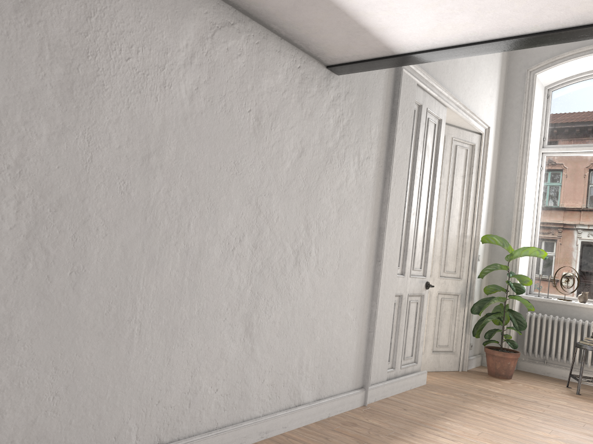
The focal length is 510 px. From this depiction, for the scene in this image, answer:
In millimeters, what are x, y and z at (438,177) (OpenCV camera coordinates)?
(1442, -500, 5207)

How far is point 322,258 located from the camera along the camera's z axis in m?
3.61

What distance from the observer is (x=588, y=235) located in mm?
6409

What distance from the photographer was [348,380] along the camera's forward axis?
4003 millimetres

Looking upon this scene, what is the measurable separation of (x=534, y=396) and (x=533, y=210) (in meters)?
2.63

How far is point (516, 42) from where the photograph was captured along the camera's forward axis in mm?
2793

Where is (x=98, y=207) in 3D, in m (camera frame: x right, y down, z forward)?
(-0.86, -0.08, 2.24)

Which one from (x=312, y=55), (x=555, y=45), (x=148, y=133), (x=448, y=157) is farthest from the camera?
(x=555, y=45)

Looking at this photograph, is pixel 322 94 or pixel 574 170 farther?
pixel 574 170

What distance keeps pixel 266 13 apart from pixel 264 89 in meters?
0.42

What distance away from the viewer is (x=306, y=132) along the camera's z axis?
133 inches

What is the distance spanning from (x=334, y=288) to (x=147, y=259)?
1667 millimetres

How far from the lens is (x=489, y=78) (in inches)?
244

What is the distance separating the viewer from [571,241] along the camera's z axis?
6.52m

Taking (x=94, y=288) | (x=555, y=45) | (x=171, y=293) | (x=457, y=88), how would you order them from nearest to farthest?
(x=94, y=288) → (x=171, y=293) → (x=457, y=88) → (x=555, y=45)

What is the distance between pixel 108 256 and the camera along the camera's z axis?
2.29 meters

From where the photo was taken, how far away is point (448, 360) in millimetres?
5900

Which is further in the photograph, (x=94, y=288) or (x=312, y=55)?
(x=312, y=55)

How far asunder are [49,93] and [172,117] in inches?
23.9

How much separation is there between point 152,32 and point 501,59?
17.6ft

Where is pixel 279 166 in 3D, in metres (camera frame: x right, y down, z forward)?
(-0.10, -0.37, 3.19)

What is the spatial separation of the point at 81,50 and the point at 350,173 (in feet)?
7.13

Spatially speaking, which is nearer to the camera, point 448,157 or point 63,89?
point 63,89
